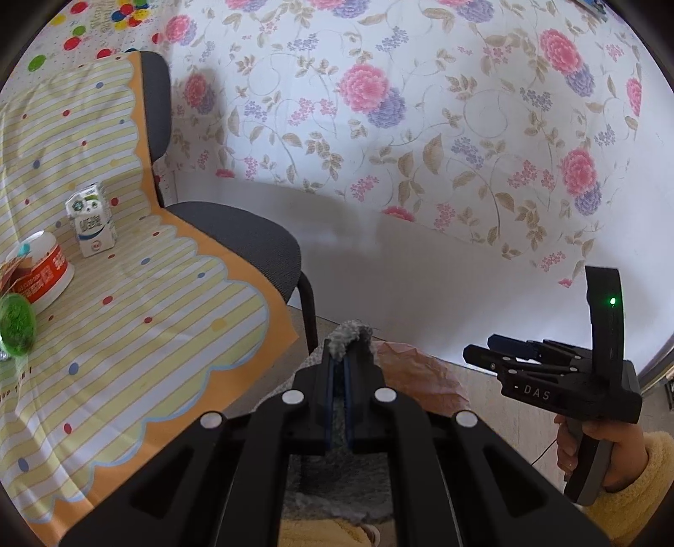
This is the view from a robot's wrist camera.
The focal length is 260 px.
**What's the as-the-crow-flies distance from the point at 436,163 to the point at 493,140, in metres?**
Close to 0.138 m.

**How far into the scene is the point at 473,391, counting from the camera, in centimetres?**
The depth is 70.5 cm.

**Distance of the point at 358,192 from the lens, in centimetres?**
The camera is 57.0 cm from the point at 358,192.

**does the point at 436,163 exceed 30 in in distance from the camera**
No.

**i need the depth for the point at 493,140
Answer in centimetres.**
It's roughly 39.0 cm from the lens.

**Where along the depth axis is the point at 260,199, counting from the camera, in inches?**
Looks like 26.5 in.

